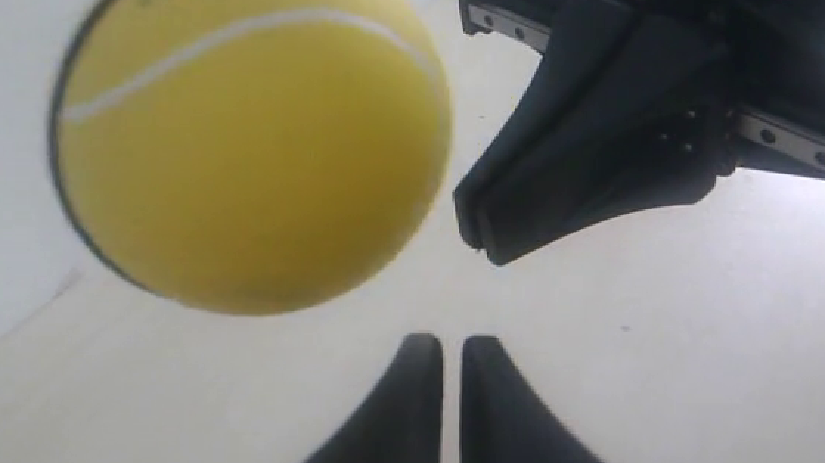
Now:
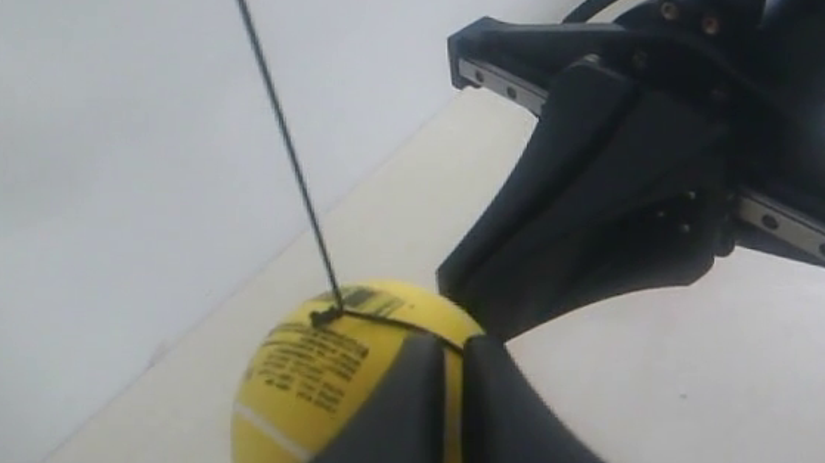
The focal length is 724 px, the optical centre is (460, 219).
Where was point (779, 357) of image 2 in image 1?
[721, 291]
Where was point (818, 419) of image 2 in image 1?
[757, 351]
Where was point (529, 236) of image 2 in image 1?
moved
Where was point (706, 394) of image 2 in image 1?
[647, 327]
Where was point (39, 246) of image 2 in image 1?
out of view
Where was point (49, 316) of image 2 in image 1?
out of view
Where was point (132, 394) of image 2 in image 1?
[37, 324]
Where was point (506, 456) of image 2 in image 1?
on the gripper
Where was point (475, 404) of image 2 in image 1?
on the gripper
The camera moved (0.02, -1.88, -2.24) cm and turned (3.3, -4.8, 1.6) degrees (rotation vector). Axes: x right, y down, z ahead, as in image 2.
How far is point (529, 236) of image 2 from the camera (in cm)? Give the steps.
In image 1: it moved, so can't triangulate
Estimated depth ~ 17.0 cm
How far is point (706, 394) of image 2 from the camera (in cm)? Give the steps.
In image 1: (647, 327)
Lens distortion: small
Without the rotation = (647, 327) rotated by (-3.3, 4.8, -1.6) degrees = (719, 367)
Disparity in y = 367 - 394 = -27 px
Pixels from centre = 367 - 219 = 148 px
Depth = (focal length * move down - pixels from centre * move ahead) / disparity = (724 * (-1.88) - 148 * (-2.24)) / (-27) = (-1361.12 - (-331.52)) / (-27) = -1029.6 / (-27) = 38.1 cm
